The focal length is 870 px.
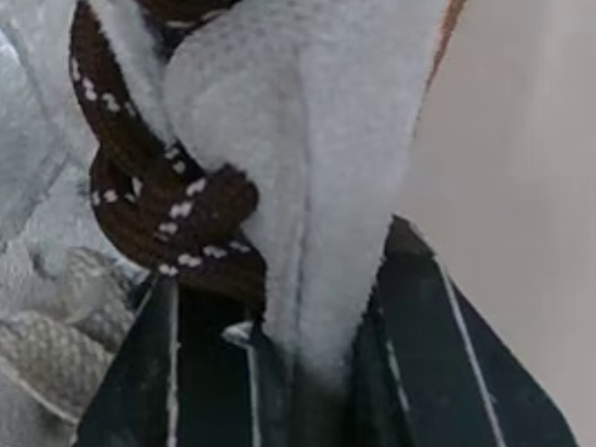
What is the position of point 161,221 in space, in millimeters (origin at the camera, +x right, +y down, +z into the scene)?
(-11, 0, 70)

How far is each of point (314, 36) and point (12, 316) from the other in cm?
4.7

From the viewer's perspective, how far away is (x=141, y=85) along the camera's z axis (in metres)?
0.070

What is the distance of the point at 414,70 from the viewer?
0.218 feet

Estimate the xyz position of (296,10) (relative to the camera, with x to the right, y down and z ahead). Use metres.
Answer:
(0.000, -0.015, 0.060)

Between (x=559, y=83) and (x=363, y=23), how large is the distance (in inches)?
2.49

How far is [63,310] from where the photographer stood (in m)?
0.088

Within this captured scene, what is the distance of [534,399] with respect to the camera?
6.8cm

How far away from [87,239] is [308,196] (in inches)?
1.25

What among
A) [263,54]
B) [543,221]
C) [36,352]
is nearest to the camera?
[263,54]

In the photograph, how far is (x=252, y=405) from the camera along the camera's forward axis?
63 mm

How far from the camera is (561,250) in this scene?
0.120 metres

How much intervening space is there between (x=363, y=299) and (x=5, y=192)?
0.042 meters

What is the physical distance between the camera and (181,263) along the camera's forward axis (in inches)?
2.77

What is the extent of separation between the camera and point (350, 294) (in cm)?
7.0

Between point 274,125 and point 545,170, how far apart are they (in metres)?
0.065

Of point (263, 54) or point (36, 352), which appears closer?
point (263, 54)

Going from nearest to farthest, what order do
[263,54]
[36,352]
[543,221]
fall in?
[263,54] → [36,352] → [543,221]

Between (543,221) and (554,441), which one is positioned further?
(543,221)

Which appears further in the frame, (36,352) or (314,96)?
(36,352)

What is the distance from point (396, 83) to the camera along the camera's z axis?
0.065 m

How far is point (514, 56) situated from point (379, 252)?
0.057 metres

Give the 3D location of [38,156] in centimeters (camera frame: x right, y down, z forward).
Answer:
(-2.7, -0.7, 8.9)
